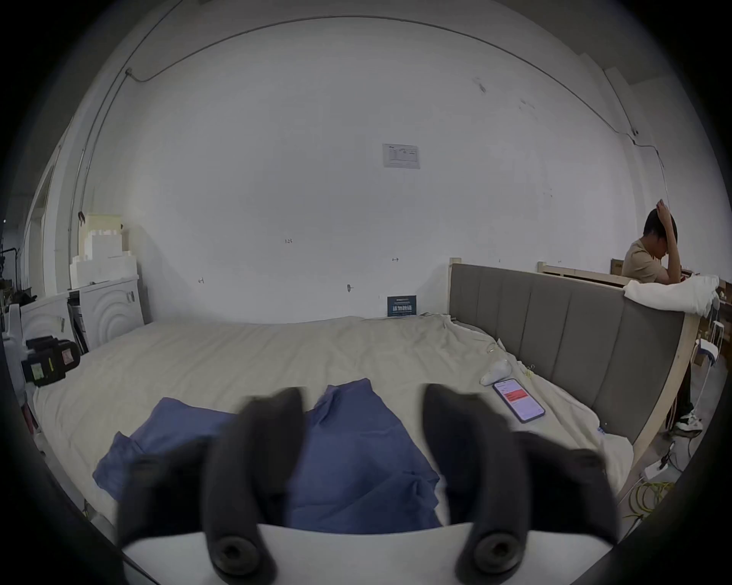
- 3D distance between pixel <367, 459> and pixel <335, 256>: 103 cm
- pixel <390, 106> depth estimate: 105 cm
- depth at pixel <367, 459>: 33 cm
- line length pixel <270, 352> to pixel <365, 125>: 134 cm
